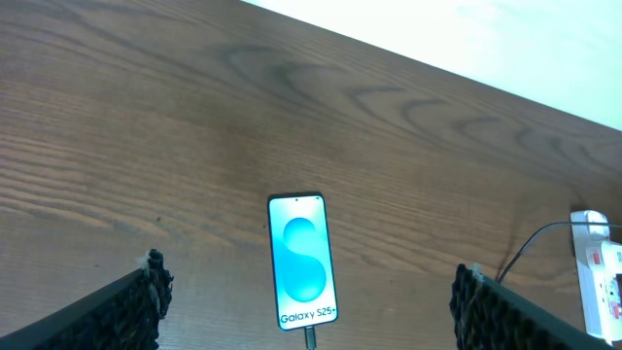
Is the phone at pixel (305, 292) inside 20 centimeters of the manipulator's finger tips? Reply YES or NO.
NO
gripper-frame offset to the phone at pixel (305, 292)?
left by 1.0 centimeters, down by 22.4 centimeters, forward by 21.1 centimeters
